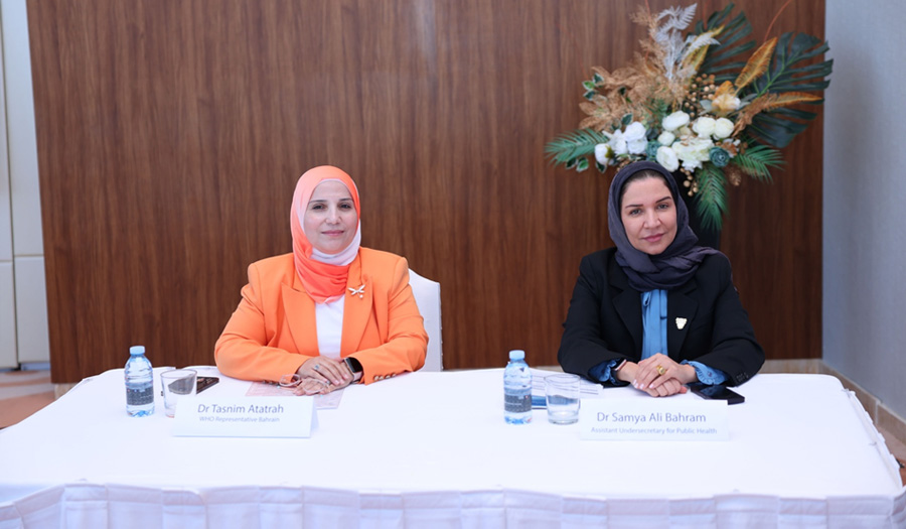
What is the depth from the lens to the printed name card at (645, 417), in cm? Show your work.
Edge pixels: (579, 418), (728, 418)
True size across the view ≈ 30.2 cm
Size in pixels = 728 − 579 = 149 px
Focal length ≈ 780 px
Depth = focal length × true size ÷ size in pixels = 780 × 30.2 ÷ 149 = 158.1 cm
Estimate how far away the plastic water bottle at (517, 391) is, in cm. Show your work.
Edge pixels: (517, 350), (517, 424)
True size across the view ≈ 16.5 cm
Size in pixels = 424 − 350 = 74 px
Depth = focal length × true size ÷ size in pixels = 780 × 16.5 ÷ 74 = 173.9 cm
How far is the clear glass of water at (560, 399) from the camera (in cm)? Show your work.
Edge pixels: (562, 373), (563, 424)
True size across the view ≈ 11.3 cm
Size in pixels = √((563 − 562)² + (424 − 373)²) = 51 px
Depth = focal length × true size ÷ size in pixels = 780 × 11.3 ÷ 51 = 172.8 cm
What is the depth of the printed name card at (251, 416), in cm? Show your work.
Edge pixels: (173, 417), (314, 416)
True size across the view ≈ 30.0 cm
Size in pixels = √((314 − 173)² + (417 − 416)²) = 141 px
Depth = focal length × true size ÷ size in pixels = 780 × 30.0 ÷ 141 = 166.0 cm
